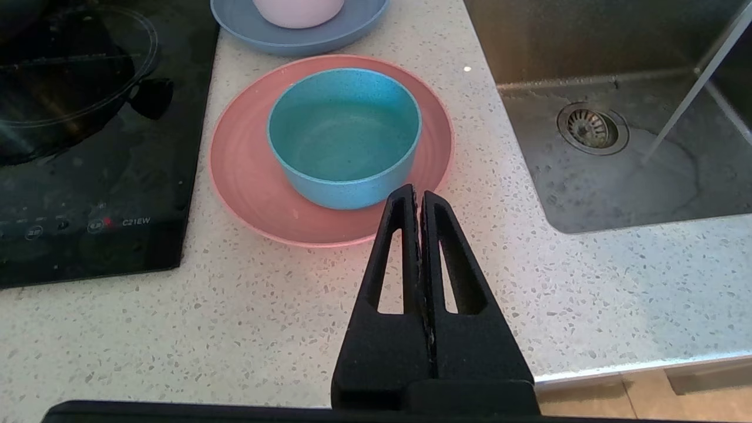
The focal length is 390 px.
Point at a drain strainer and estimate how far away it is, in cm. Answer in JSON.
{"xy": [594, 130], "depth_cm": 61.4}
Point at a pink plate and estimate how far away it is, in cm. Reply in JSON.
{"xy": [262, 200], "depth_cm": 27.9}
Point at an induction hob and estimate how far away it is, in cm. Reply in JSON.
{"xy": [108, 59], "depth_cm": 40.1}
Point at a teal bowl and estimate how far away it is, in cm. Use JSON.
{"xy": [345, 124], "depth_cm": 31.6}
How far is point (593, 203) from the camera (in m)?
0.545
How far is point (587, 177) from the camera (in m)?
0.568
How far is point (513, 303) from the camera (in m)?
0.272
